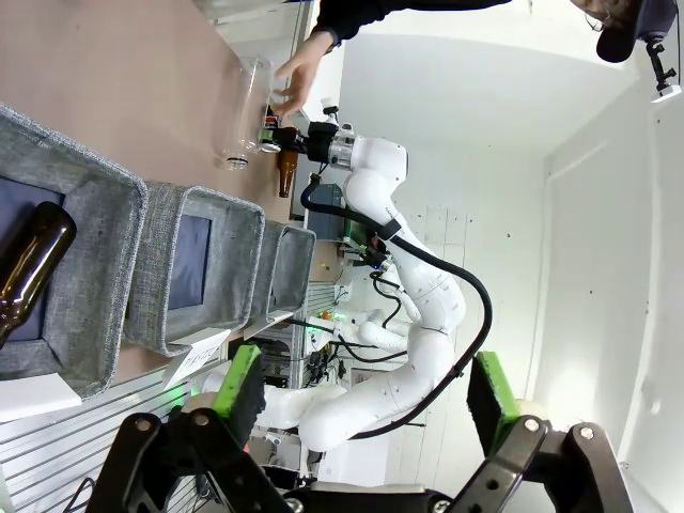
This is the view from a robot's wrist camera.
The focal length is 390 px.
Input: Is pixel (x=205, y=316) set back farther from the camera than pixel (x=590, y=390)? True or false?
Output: false
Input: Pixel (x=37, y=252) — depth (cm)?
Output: 27.7 cm or so.
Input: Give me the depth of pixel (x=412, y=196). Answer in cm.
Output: I'd estimate 389.4 cm.
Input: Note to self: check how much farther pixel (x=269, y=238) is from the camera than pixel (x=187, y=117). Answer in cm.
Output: Roughly 23.2 cm.
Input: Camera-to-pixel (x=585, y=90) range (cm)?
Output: Depth: 207.5 cm.
